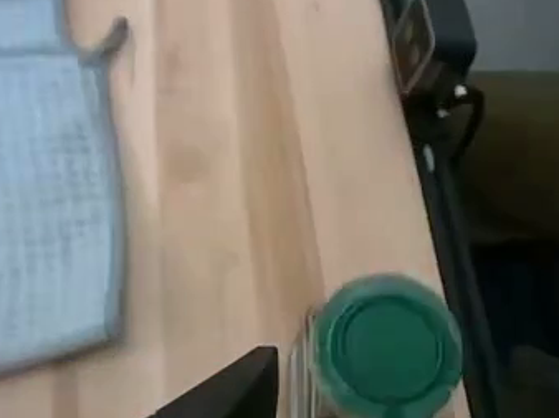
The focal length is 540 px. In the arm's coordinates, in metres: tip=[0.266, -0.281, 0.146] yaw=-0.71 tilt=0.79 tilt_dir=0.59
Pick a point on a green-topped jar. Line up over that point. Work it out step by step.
Green-topped jar: pixel (377, 357)
Going straight down, the gripper lands at: (344, 402)
Offset right in the picture: about 0.010 m
Offset up in the picture: about 0.013 m
Picture right, in the arm's axes = (cos(yaw), sin(yaw)) = (cos(-0.71), sin(-0.71)) = (0.758, -0.652)
Picture up, in the arm's axes = (-sin(yaw), cos(yaw)) = (0.652, 0.758)
Move = offset right * picture right + offset up * picture up = 0.010 * (0.758, -0.652) + 0.013 * (0.652, 0.758) = (0.016, 0.003) m
Goal = tip + move = (0.266, -0.281) + (0.016, 0.003) = (0.282, -0.278) m
Length of the move = sqrt(0.016^2 + 0.003^2) = 0.016 m
Lined up already (within 0.02 m)? 0.016 < 0.02, so yes
